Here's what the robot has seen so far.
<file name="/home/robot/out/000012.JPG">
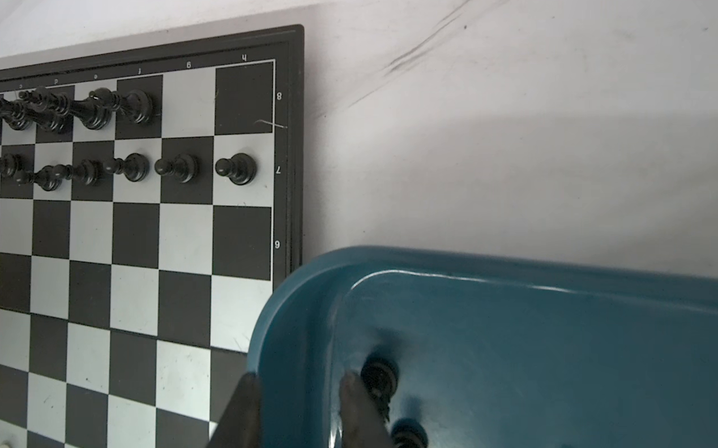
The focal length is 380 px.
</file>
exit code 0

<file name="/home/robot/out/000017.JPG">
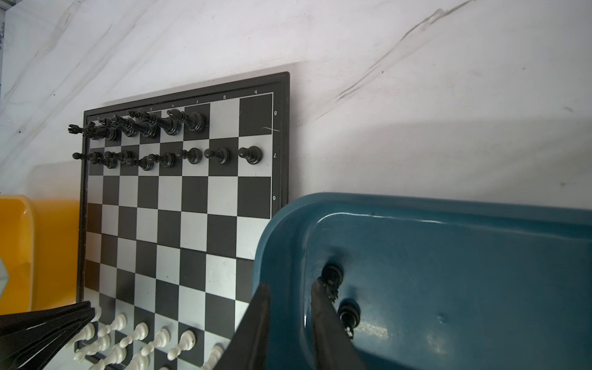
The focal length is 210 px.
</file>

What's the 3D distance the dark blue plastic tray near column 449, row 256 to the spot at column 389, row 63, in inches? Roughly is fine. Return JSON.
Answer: {"answer_in": 6}
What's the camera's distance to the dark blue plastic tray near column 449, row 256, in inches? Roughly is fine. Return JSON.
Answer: {"answer_in": 6}
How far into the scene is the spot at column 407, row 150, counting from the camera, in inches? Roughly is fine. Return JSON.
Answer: {"answer_in": 6}
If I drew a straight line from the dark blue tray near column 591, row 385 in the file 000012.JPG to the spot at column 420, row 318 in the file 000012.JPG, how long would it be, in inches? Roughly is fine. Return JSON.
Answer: {"answer_in": 3}
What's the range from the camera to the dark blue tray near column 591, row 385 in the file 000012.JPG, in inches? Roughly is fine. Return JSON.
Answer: {"answer_in": 7}
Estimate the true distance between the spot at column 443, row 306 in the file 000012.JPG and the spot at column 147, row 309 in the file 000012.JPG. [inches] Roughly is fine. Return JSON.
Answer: {"answer_in": 6}
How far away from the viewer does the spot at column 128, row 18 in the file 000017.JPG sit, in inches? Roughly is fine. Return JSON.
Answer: {"answer_in": 12}
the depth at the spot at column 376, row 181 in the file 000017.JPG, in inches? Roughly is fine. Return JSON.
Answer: {"answer_in": 7}
